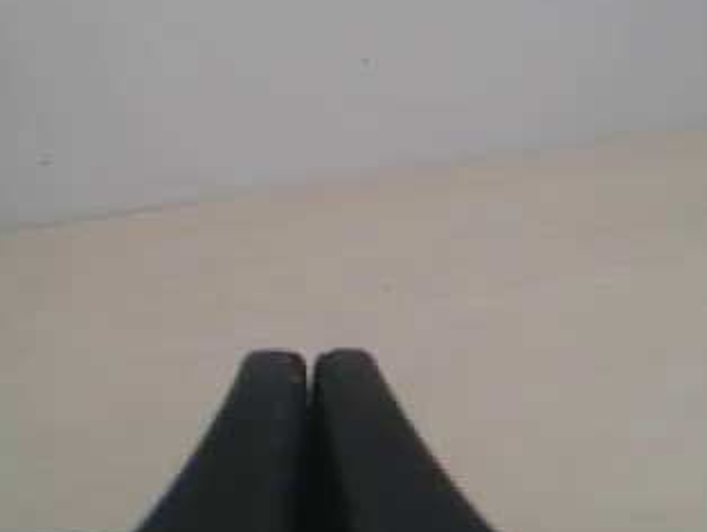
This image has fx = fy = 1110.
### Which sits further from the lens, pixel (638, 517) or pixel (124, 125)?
pixel (124, 125)

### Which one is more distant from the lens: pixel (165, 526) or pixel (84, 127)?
pixel (84, 127)

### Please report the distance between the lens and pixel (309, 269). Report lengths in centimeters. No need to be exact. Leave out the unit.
62

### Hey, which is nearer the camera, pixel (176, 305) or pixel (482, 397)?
pixel (482, 397)

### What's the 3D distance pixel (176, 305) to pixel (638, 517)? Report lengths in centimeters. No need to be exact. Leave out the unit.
27

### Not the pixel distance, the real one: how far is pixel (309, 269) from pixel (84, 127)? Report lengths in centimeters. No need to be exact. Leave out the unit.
18

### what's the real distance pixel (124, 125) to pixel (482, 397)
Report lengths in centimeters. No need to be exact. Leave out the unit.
31

